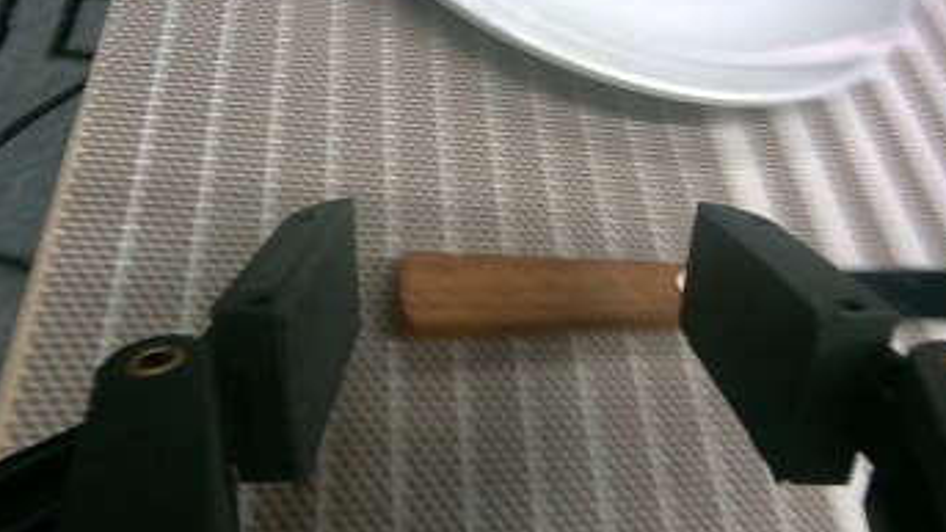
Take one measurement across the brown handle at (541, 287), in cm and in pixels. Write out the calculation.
Real span: about 1.6 cm
Edge pixels: (541, 257), (541, 332)
Span in pixels = 332 - 257 = 75 px
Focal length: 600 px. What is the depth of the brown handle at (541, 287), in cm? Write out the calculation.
Depth = focal length * real span / span in pixels = 600 * 1.6 / 75 = 12.8 cm
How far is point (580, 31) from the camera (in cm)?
16.1
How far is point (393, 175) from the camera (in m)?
0.135
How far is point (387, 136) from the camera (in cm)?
13.9
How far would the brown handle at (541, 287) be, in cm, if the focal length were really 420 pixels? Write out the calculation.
Depth = focal length * real span / span in pixels = 420 * 1.6 / 75 = 9.0 cm
